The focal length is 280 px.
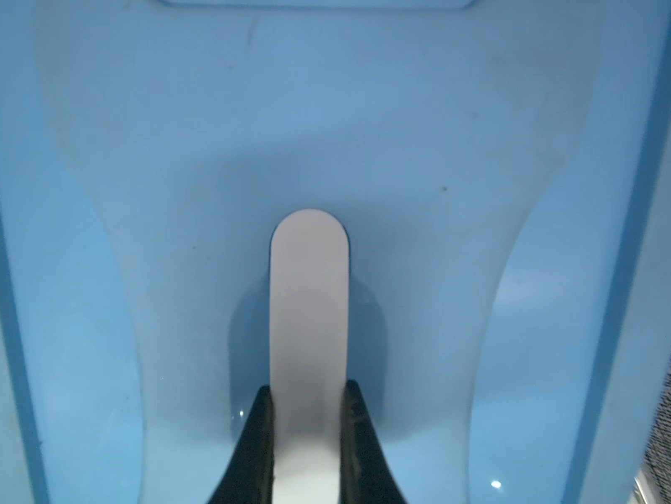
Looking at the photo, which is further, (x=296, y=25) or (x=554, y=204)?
(x=554, y=204)

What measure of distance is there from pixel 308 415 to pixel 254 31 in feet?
0.35

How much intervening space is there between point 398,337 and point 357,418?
30mm

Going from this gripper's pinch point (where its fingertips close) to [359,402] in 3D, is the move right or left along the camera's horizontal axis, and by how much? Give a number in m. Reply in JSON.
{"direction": "right", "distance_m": 0.020}

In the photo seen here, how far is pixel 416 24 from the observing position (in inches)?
3.16

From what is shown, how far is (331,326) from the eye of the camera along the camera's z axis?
89 millimetres

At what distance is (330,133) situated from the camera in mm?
83

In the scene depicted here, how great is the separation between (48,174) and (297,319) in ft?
0.28

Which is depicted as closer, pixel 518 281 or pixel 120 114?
pixel 120 114

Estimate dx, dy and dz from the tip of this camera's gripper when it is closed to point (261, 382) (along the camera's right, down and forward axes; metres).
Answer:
(-0.013, -0.004, 0.003)

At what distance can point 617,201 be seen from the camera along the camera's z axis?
0.10m

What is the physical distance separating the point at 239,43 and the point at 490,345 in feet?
0.39

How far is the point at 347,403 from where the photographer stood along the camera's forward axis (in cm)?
8.5

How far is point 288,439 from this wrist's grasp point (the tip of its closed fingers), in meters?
0.01

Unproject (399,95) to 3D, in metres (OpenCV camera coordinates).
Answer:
(0.018, -0.042, 0.083)

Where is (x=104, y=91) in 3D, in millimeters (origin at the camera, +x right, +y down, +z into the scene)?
(-66, -43, 71)

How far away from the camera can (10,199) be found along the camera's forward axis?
73 mm

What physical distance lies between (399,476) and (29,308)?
0.450 feet

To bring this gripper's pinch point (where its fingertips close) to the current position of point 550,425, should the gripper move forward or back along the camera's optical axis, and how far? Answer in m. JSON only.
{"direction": "forward", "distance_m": 0.020}

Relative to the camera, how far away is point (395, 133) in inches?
3.36

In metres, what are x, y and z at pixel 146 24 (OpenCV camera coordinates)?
(-0.052, -0.059, 0.070)

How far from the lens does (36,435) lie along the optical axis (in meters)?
0.09

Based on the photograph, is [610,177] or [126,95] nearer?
[126,95]

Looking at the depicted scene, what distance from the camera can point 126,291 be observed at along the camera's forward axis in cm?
8.4

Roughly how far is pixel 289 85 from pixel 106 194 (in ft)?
0.21
